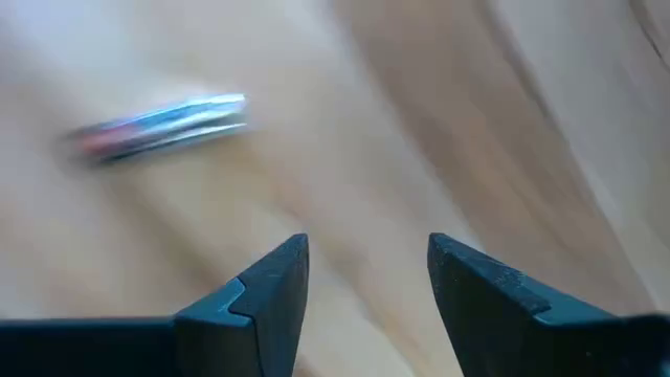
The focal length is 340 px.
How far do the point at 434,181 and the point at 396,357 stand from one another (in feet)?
0.262

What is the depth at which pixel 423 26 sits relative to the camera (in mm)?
108

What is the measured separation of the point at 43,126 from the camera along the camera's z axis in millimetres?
119

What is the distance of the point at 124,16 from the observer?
0.108 m

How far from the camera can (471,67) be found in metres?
0.111

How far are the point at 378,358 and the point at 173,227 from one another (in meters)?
0.101

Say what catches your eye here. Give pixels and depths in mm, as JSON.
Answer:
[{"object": "silvery battery", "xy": [158, 126], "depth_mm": 118}]

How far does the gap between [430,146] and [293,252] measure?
0.204ft

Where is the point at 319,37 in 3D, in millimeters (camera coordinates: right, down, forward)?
(-7, -49, 109)

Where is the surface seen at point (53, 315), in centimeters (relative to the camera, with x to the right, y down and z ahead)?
(-12.3, 5.5, 14.3)

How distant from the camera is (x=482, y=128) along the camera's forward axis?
0.117 metres

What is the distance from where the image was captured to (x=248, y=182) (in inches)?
4.88

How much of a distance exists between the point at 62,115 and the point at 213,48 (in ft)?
0.198

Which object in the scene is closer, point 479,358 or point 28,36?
point 479,358

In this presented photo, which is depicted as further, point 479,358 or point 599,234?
point 599,234

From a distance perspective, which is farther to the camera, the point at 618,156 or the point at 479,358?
the point at 618,156

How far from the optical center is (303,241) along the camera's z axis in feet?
0.323

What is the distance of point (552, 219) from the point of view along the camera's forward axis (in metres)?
0.126
